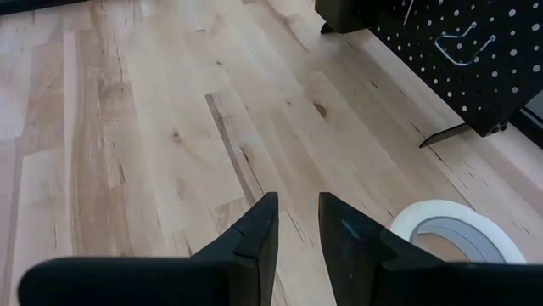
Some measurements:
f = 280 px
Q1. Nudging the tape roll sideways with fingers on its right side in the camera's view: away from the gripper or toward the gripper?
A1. toward the gripper

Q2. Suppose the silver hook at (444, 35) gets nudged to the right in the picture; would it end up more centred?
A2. no

